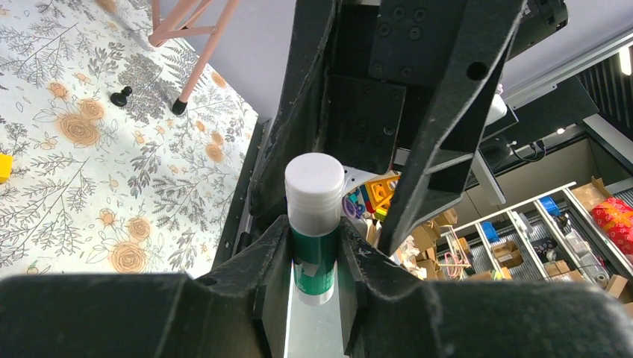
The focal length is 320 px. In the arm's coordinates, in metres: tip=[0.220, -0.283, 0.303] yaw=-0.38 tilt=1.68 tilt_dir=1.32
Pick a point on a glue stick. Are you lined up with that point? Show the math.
Glue stick: at (315, 173)
Spot straight below the gripper: (313, 222)
Gap right in the picture ≈ -0.034 m
Gap up in the picture ≈ -0.019 m (measured in the arm's xy plane; from this camera angle, the point appears above the landing spot)
Picture right, in the arm's axes = (cos(yaw), sin(yaw)) = (cos(-0.38), sin(-0.38)) = (0.929, -0.371)
Picture up, in the arm's axes = (-sin(yaw), cos(yaw)) = (0.371, 0.929)
Move = gap right × picture right + gap up × picture up = -0.034 × (0.929, -0.371) + (-0.019) × (0.371, 0.929) = (-0.039, -0.005) m
New position = tip + move = (0.220, -0.283) + (-0.039, -0.005) = (0.181, -0.288) m
Distance to move = √((-0.039)² + (-0.005)²) = 0.039 m
Lined up (within 0.02 m)? 0.039 ≥ 0.02, so no
